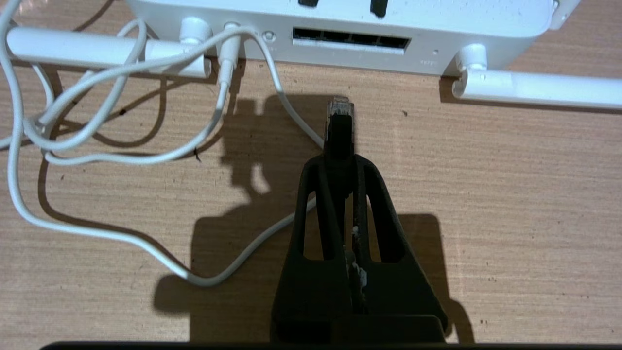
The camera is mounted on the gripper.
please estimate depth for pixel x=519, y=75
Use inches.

Pixel x=519, y=75 sits about 6 in away.

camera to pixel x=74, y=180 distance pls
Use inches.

6 in.

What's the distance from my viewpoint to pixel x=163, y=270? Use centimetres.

Around 13 cm.

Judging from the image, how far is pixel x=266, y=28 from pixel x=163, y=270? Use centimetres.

Somewhere around 12 cm.

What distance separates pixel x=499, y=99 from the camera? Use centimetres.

I'd say 15 cm.

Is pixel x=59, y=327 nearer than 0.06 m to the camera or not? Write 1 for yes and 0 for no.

0

